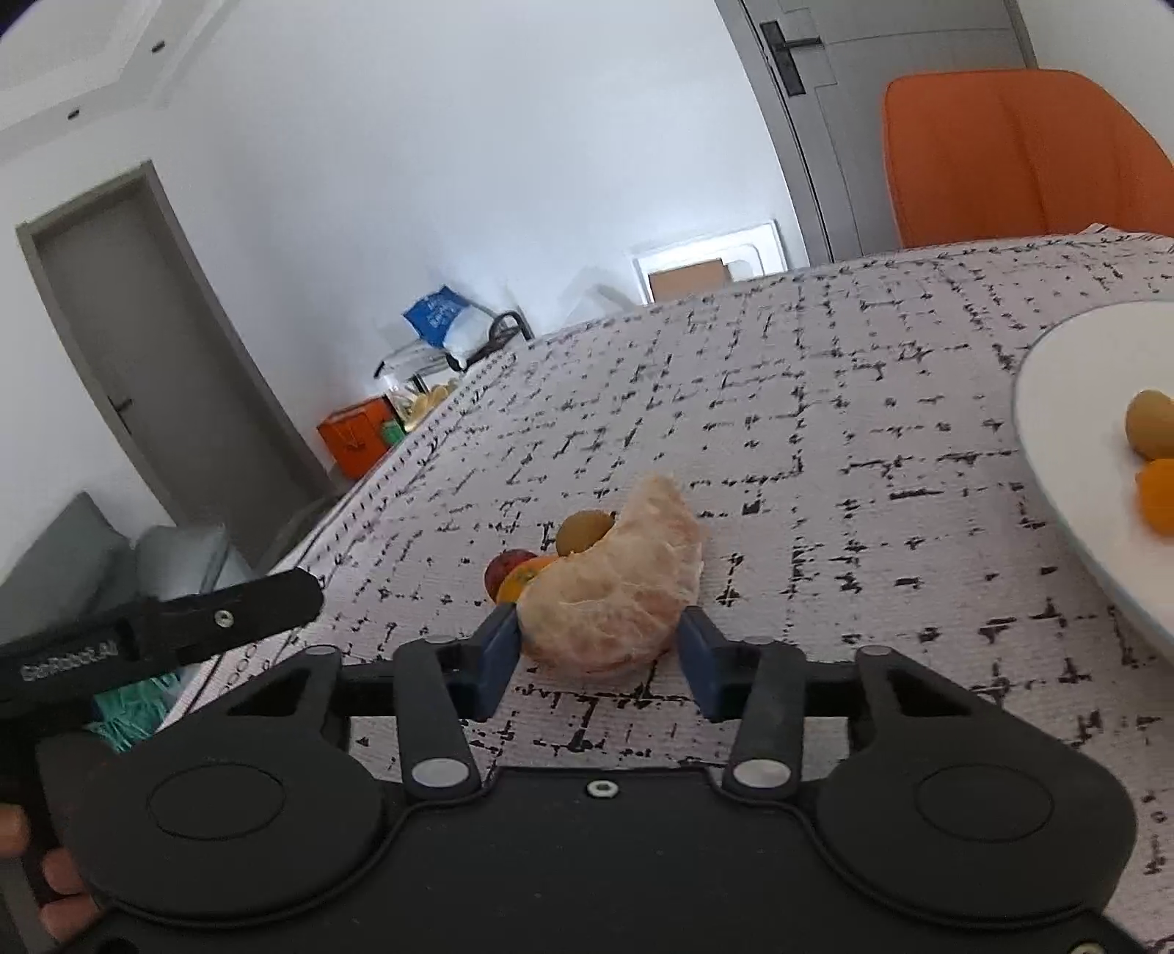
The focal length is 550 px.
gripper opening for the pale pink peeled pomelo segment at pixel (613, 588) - 39 millimetres.
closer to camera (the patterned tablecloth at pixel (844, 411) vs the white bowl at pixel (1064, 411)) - The white bowl.
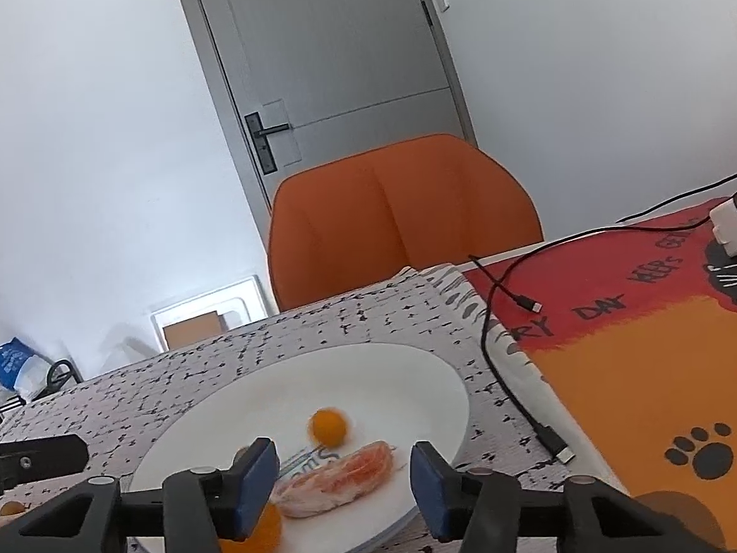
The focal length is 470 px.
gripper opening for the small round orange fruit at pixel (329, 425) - 26 millimetres.
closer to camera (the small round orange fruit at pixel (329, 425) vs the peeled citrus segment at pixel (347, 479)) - The peeled citrus segment.
